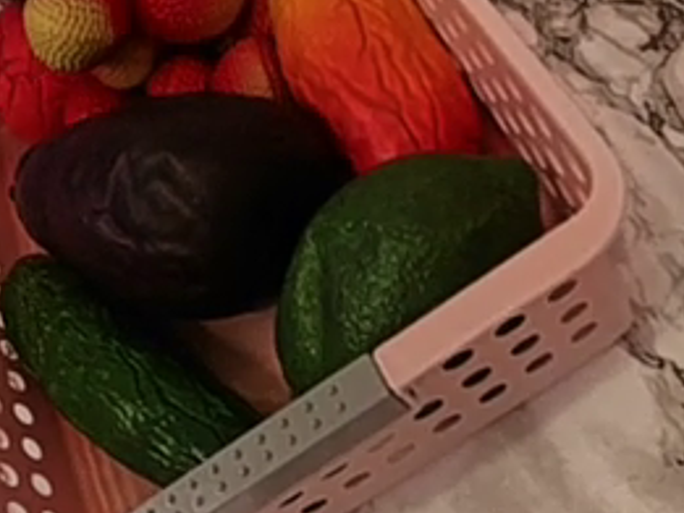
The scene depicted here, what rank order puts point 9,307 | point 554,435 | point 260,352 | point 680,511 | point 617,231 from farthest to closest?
1. point 9,307
2. point 260,352
3. point 554,435
4. point 680,511
5. point 617,231

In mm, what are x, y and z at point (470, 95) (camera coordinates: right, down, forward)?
(39, -50, 277)

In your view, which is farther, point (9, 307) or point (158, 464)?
point (9, 307)

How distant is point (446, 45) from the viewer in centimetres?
28.5

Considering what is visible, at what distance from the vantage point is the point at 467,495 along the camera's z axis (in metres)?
0.248

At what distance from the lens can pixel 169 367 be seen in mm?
267

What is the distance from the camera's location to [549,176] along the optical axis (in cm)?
24.1

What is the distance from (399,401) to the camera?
0.182 m

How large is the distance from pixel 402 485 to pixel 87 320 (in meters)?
0.112

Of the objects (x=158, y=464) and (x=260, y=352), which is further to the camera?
(x=260, y=352)

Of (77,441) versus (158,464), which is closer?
(158,464)

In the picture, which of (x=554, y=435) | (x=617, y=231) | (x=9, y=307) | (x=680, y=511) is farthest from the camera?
(x=9, y=307)

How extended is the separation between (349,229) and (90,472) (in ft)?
0.484

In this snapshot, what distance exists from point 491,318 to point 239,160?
0.111 metres

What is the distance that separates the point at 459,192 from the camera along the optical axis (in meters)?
0.221

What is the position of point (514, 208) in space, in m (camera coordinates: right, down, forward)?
(0.043, -0.012, 0.221)

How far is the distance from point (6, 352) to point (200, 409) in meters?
0.107

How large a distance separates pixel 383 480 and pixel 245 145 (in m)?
0.105

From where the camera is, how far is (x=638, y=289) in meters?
0.254

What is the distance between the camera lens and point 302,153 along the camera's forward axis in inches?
10.63

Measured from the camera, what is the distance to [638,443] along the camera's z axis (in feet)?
0.768

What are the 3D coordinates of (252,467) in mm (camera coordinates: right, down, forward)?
(-19, 44, 187)

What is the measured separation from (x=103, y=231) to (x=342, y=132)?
0.255ft
